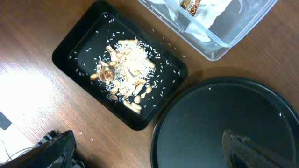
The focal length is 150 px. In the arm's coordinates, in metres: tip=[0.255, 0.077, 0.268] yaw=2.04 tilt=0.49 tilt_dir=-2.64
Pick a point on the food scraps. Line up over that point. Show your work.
Food scraps: at (126, 70)
Where the gripper would land: (151, 102)
Offset right in the picture ≈ -0.063 m
Offset up in the picture ≈ 0.078 m
Picture right, in the arm's axes = (cos(yaw), sin(yaw)) = (cos(2.04), sin(2.04)) = (-0.452, 0.892)
Picture up, in the arm's axes = (-sin(yaw), cos(yaw)) = (-0.892, -0.452)
Move = offset right × picture right + offset up × picture up = -0.063 × (-0.452, 0.892) + 0.078 × (-0.892, -0.452) = (-0.041, -0.091) m
Target = tip + move = (0.255, 0.077) + (-0.041, -0.091) = (0.214, -0.014) m
Length of the move = √((-0.041)² + (-0.091)²) = 0.100 m
Lined up already (within 0.02 m)? 0.100 ≥ 0.02, so no
